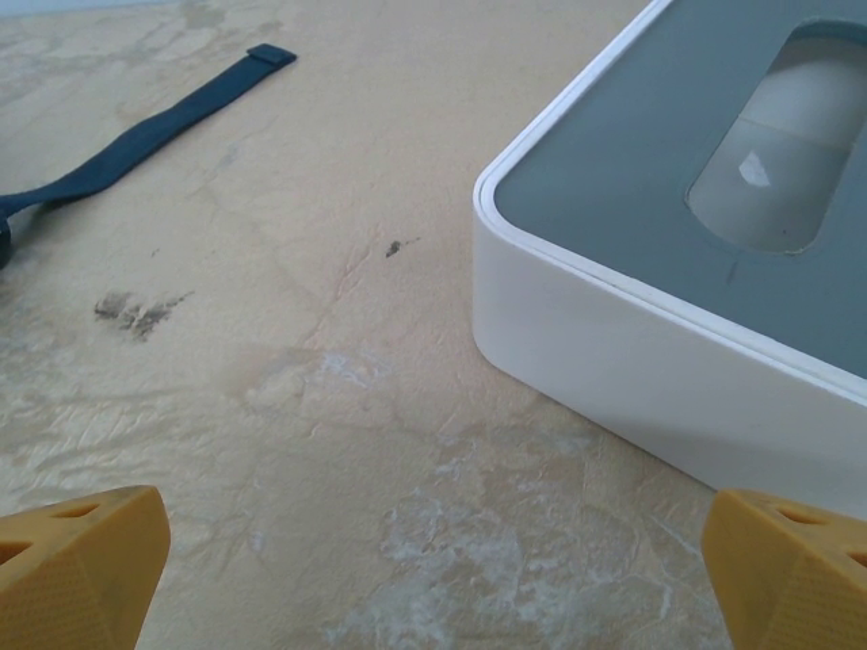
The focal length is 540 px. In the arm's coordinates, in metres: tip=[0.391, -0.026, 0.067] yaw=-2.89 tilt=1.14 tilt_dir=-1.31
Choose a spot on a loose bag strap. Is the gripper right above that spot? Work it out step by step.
Loose bag strap: pixel (137, 136)
Going straight down, the gripper lands at: (441, 585)
Gap right in the image ≈ -0.148 m
Gap up in the image ≈ 0.199 m
Image right, in the arm's axes = (cos(yaw), sin(yaw)) = (cos(-2.89), sin(-2.89)) = (-0.969, -0.249)
Image up, in the arm's axes = (-sin(yaw), cos(yaw)) = (0.249, -0.969)
Move = gap right · image right + gap up · image up = -0.148 · (-0.969, -0.249) + 0.199 · (0.249, -0.969) = (0.193, -0.156) m
Target = tip + move = (0.391, -0.026) + (0.193, -0.156) = (0.584, -0.182) m
Length of the move = √(0.193² + (-0.156)²) = 0.248 m
Lined up (within 0.02 m)? 0.248 ≥ 0.02, so no
